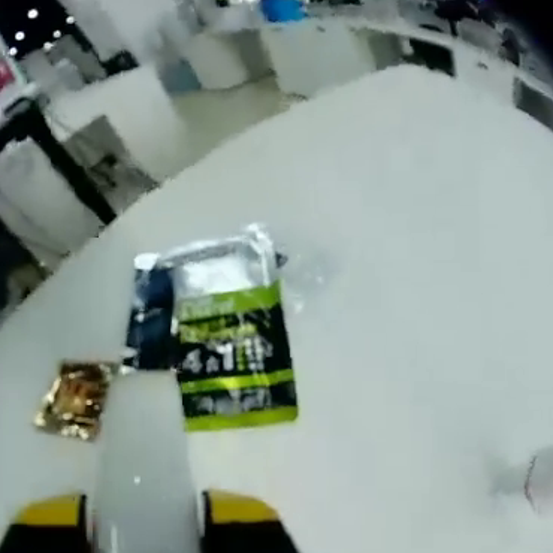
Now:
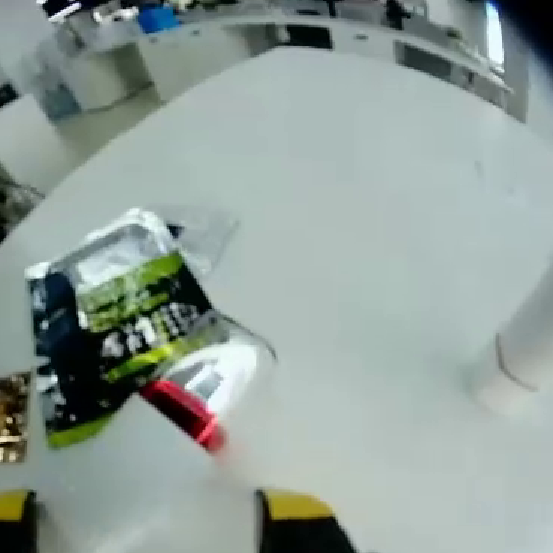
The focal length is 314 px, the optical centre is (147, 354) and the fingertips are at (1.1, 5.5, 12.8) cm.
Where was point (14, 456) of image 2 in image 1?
[86, 435]
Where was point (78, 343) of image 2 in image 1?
[165, 347]
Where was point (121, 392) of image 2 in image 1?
[193, 405]
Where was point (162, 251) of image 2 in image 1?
[264, 281]
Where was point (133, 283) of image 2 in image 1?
[230, 305]
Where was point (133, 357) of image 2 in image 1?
[207, 379]
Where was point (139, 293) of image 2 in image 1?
[233, 317]
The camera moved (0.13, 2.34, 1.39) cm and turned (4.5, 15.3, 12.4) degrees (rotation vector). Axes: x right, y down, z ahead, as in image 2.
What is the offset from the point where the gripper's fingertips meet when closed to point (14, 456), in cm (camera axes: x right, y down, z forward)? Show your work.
In image 1: (86, 435)
Lens distortion: too large to triangulate
Depth by eye ≈ 17.7 cm
Right of the camera ≈ -8.3 cm
Down from the camera ≈ 6.4 cm
From the fingertips = (right, down, depth) - fingertips = (-8.3, 6.4, 17.7) - (1.1, 5.5, 12.8) = (-9.4, 0.9, 4.9) cm
Would closing now pinch that exact spot? no
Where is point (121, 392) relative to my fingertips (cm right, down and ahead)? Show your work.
In image 1: (193, 405)
Lens distortion: small
With the camera's turn undone = (193, 405) rotated by (-4.5, -15.3, -12.4) degrees = (122, 428)
Disparity in y = 428 - 392 = 36 px
Pixels from centre = 428 - 354 = 74 px
Depth = (focal length · move down - pixels from centre · move ahead) / disparity = (314 · 2.34 - 74 · 1.39) / 36 = (734.76 - 102.86) / 36 = 631.9 / 36 = 17.6 cm
Right of the camera = (x - centre x) · depth / focal length = (121 - 147) · 17.6 / 314 = -1.5 cm
Down from the camera = (y - centre y) · depth / focal length = (392 - 354) · 17.6 / 314 = 2.1 cm
From the fingertips = (right, down, depth) - fingertips = (-1.5, 2.1, 17.6) - (1.1, 5.5, 12.8) = (-2.6, -3.4, 4.8) cm
Would closing now pinch that exact spot? no
